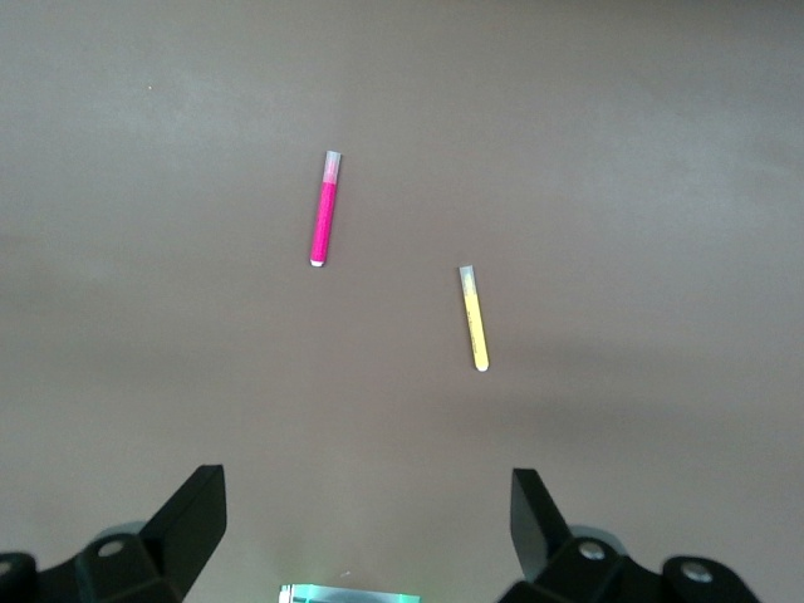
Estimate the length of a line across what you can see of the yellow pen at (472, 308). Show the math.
Actual size ≈ 13.3 cm
Edges: (465, 267), (483, 371)
Apparent size = √((483 - 465)² + (371 - 267)²) = 106 px
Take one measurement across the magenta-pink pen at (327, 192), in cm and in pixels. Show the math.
Actual size ≈ 13.4 cm
Edges: (316, 266), (334, 152)
Apparent size = √((334 - 316)² + (266 - 152)²) = 115 px
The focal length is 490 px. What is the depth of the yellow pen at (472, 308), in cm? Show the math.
Distance from the camera = focal length × actual size / apparent size = 490 × 13.3 / 106 = 61.5 cm
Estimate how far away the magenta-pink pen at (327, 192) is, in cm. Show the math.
Distance from the camera = focal length × actual size / apparent size = 490 × 13.4 / 115 = 57.1 cm
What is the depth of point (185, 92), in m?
0.542
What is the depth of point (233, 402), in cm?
61.3
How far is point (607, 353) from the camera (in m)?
0.613
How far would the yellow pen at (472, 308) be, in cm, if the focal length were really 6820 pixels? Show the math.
Distance from the camera = focal length × actual size / apparent size = 6820 × 13.3 / 106 = 855.7 cm
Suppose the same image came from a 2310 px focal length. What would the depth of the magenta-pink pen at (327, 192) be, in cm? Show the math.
Distance from the camera = focal length × actual size / apparent size = 2310 × 13.4 / 115 = 269.2 cm
